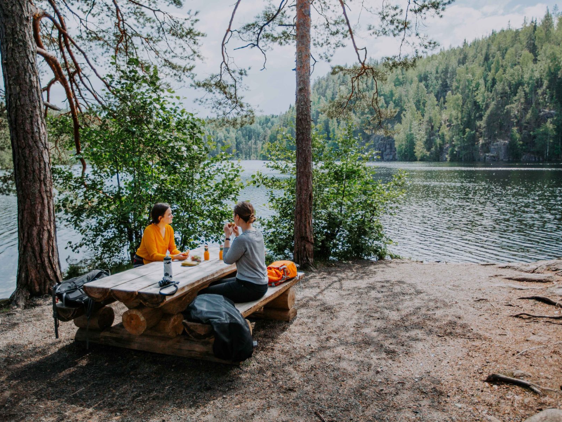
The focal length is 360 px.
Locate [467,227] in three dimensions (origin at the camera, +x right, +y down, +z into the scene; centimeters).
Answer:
(992, 88, 1927)

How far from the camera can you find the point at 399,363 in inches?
144

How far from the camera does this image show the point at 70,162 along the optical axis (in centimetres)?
929

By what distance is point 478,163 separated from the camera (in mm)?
70432

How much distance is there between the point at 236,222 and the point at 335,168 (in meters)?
6.04

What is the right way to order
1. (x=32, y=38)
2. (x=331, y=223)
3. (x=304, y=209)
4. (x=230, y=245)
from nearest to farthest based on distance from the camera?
(x=230, y=245)
(x=32, y=38)
(x=304, y=209)
(x=331, y=223)

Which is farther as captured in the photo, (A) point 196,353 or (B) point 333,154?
(B) point 333,154

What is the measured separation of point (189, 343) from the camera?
371 cm

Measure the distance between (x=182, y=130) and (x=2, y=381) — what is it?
5507mm

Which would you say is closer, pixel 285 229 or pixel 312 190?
pixel 312 190

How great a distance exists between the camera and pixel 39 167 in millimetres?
5689

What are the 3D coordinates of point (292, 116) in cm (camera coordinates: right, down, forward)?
(28, -227, 869)

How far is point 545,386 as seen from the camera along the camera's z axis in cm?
304

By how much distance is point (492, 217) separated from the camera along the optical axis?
2146cm

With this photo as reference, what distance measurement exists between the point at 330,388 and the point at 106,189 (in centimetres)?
670

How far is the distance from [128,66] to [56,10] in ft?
6.58

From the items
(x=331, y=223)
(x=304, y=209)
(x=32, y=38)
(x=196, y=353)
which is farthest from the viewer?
(x=331, y=223)

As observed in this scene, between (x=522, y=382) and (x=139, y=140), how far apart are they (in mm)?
7046

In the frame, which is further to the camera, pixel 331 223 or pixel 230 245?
pixel 331 223

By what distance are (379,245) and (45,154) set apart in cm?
835

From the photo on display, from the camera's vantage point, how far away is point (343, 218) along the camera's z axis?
9486 millimetres

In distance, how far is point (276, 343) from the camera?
4203 mm

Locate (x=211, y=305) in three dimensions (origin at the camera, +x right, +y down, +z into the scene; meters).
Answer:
(-0.69, 0.94, 3.55)
